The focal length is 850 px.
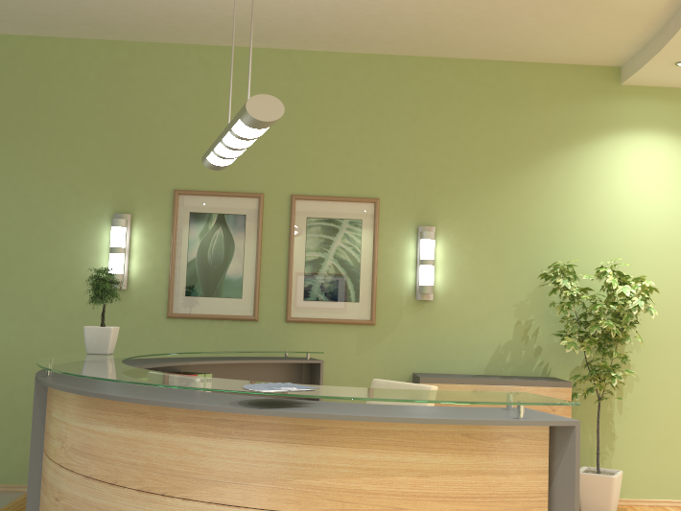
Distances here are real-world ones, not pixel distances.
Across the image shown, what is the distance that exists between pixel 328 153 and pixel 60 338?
2.50 metres

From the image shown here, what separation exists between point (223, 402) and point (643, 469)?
182 inches

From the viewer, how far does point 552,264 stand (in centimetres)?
638

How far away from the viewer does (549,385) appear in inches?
243

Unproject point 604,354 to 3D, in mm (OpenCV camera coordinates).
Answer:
(1971, 737, 6303)

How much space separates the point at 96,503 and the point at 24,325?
11.6 feet

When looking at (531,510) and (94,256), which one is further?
(94,256)

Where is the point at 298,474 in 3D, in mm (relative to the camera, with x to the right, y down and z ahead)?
(-142, 751, 2946)

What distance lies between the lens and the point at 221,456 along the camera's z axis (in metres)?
3.05

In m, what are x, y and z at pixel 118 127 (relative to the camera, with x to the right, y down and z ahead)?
(-1.74, -1.01, 6.69)

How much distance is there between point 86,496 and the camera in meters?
3.44

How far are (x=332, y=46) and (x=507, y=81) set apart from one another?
4.74 ft

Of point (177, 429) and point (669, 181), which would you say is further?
point (669, 181)

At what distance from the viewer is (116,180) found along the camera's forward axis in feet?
21.9

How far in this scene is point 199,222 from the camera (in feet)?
21.8

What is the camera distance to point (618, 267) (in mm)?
6737

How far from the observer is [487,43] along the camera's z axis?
21.1 feet

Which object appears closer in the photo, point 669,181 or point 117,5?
point 117,5

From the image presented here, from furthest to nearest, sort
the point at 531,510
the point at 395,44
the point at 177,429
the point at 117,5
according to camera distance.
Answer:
the point at 395,44 → the point at 117,5 → the point at 177,429 → the point at 531,510

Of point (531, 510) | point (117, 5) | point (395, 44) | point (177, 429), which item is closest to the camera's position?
point (531, 510)

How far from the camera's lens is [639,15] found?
5690mm

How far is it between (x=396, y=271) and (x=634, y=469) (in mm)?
2421

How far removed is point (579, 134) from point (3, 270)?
183 inches
